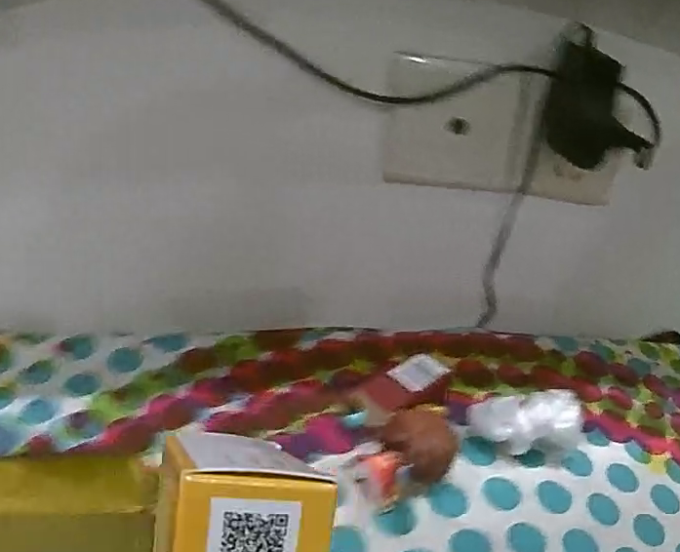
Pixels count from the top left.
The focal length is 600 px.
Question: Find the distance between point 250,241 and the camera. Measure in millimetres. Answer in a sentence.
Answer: The estimated depth of point 250,241 from the camera is 397 mm.

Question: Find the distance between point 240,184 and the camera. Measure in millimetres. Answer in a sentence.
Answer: The estimated depth of point 240,184 from the camera is 377 mm.

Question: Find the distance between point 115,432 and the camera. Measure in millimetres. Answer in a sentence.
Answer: The estimated depth of point 115,432 from the camera is 329 mm.

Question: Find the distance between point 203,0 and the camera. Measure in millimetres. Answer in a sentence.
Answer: The estimated depth of point 203,0 from the camera is 313 mm.

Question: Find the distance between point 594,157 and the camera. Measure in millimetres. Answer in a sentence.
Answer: The estimated depth of point 594,157 from the camera is 340 mm.

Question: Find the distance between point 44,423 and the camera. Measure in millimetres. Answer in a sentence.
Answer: The estimated depth of point 44,423 from the camera is 327 mm.

